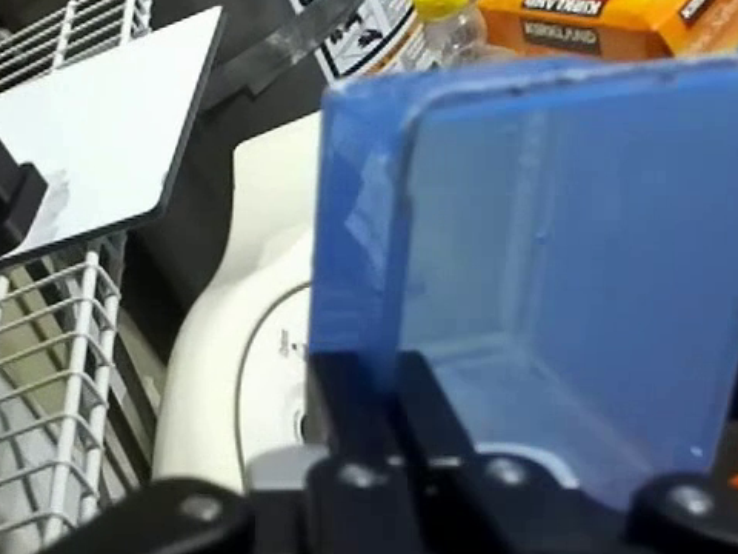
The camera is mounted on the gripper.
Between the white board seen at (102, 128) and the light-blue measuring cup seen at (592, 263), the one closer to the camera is the light-blue measuring cup.
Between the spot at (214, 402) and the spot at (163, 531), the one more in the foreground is the spot at (163, 531).
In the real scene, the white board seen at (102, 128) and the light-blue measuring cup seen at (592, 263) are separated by 46 cm, point to point.
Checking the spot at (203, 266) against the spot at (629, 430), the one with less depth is the spot at (629, 430).
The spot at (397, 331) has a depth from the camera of 16 cm.
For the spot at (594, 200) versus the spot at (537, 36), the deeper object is the spot at (537, 36).
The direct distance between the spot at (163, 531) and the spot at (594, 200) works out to 8 cm.
